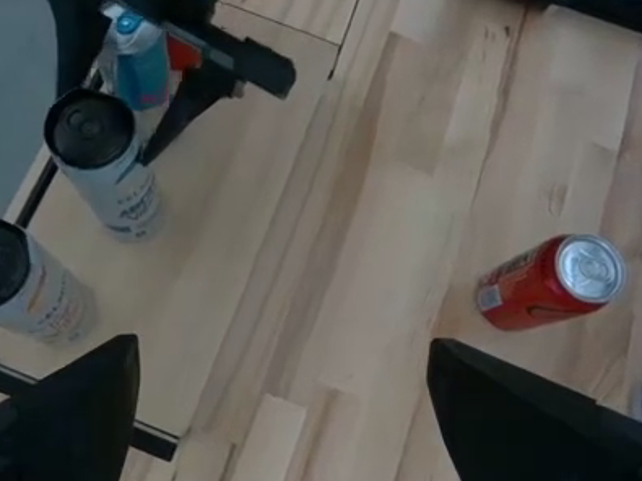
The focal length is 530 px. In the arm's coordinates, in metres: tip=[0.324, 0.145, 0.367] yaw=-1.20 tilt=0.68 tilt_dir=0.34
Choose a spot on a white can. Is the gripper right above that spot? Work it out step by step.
White can: pixel (4, 280)
Spot straight below the gripper: (251, 434)
Offset right in the picture ≈ -0.142 m
Offset up in the picture ≈ 0.073 m
Picture right, in the arm's axes = (cos(yaw), sin(yaw)) = (cos(-1.20), sin(-1.20)) = (0.362, -0.932)
Picture up, in the arm's axes = (-sin(yaw), cos(yaw)) = (0.932, 0.362)
Move = offset right × picture right + offset up × picture up = -0.142 × (0.362, -0.932) + 0.073 × (0.932, 0.362) = (0.017, 0.159) m
Target = tip + move = (0.324, 0.145) + (0.017, 0.159) = (0.341, 0.304) m
Length of the move = √(0.017² + 0.159²) = 0.160 m
Lined up (within 0.02 m)? 0.160 ≥ 0.02, so no
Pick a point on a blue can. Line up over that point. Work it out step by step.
Blue can: pixel (137, 73)
Spot straight below the gripper: (251, 434)
Offset right in the picture ≈ -0.089 m
Offset up in the picture ≈ 0.249 m
Picture right, in the arm's axes = (cos(yaw), sin(yaw)) = (cos(-1.20), sin(-1.20)) = (0.362, -0.932)
Picture up, in the arm's axes = (-sin(yaw), cos(yaw)) = (0.932, 0.362)
Move = offset right × picture right + offset up × picture up = -0.089 × (0.362, -0.932) + 0.249 × (0.932, 0.362) = (0.200, 0.173) m
Target = tip + move = (0.324, 0.145) + (0.200, 0.173) = (0.524, 0.318) m
Length of the move = √(0.200² + 0.173²) = 0.264 m
Lined up to begin with (within 0.02 m)? 0.264 ≥ 0.02, so no
